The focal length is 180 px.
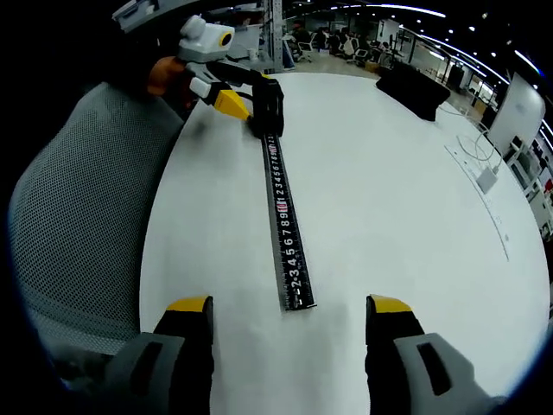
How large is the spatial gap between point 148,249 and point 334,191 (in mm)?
237

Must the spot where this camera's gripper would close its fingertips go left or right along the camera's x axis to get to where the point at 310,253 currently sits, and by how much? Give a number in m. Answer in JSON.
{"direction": "right", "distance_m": 0.022}

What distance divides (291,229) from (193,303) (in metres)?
0.112

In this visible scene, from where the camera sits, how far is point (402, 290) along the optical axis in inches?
5.67

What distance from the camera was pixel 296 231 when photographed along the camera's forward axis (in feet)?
0.566

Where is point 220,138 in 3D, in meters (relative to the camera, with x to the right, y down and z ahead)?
(-0.106, -0.125, 0.280)

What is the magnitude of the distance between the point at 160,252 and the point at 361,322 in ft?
0.728

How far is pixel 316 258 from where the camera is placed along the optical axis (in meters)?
0.169

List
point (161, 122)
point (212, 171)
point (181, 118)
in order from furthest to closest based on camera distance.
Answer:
point (181, 118) > point (161, 122) > point (212, 171)

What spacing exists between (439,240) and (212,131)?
39.5cm

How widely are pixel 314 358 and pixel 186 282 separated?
140mm

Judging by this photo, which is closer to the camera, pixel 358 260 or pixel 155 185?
pixel 358 260

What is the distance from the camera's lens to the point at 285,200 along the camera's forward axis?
0.195m

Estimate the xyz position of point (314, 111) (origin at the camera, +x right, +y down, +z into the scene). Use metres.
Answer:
(0.063, -0.203, 0.324)

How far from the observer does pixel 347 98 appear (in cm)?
37.2

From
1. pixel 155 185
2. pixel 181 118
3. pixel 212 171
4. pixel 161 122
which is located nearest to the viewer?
pixel 212 171

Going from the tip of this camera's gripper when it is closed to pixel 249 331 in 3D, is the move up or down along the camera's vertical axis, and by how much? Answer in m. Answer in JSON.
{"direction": "down", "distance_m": 0.041}

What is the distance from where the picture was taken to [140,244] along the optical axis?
0.663 ft

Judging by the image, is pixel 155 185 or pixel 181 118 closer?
pixel 155 185

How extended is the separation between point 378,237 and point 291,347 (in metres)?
0.139

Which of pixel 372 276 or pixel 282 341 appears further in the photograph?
pixel 372 276

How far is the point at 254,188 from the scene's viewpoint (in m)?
0.216

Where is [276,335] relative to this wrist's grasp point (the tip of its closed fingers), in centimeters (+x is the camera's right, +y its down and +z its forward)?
(-1.0, 4.3, 0.6)

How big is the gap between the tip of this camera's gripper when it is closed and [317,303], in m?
0.037

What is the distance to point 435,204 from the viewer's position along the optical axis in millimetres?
198

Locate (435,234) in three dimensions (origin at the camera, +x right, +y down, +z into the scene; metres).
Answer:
(0.194, 0.028, 0.174)

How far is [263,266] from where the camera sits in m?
0.166
